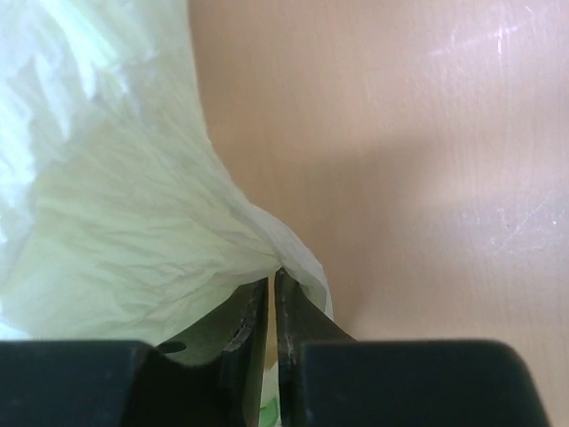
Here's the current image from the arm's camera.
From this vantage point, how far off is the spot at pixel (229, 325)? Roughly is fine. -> 0.09 m
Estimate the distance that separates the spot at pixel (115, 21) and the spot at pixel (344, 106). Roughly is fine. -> 0.10 m
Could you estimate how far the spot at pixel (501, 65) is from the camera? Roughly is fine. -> 0.13 m
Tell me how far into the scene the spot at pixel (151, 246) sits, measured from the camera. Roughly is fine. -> 0.17 m
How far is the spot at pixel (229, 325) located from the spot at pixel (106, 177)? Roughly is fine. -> 0.11 m
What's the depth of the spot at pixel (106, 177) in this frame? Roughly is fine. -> 0.17 m
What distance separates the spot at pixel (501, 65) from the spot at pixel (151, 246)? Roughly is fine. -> 0.15 m
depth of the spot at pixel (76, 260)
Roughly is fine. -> 0.18 m
